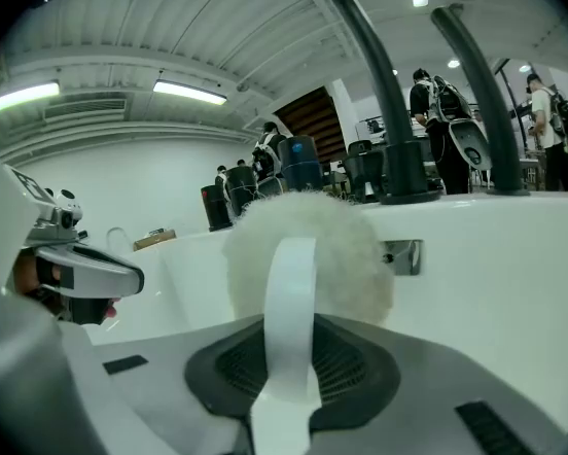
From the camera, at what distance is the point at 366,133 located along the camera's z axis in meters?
3.15

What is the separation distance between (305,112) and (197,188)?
2.78 meters

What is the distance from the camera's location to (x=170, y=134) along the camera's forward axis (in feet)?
7.66

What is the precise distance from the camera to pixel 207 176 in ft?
10.11

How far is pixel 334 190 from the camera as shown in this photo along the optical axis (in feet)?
6.88

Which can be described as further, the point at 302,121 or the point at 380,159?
the point at 302,121

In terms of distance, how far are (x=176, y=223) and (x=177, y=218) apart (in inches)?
3.77

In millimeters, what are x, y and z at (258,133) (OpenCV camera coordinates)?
(-654, -2336, 3549)

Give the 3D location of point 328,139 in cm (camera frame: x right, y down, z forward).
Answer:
(109.1, -223.8, 353.8)

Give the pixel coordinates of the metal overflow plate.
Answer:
(404, 256)

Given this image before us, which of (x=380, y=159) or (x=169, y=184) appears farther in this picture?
(x=169, y=184)

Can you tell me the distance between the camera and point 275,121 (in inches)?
129.48

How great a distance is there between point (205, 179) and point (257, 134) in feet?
5.63

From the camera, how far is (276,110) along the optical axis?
283.5cm

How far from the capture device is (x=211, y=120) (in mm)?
2830

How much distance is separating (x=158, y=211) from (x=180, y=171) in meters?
0.87

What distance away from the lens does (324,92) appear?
2456 mm
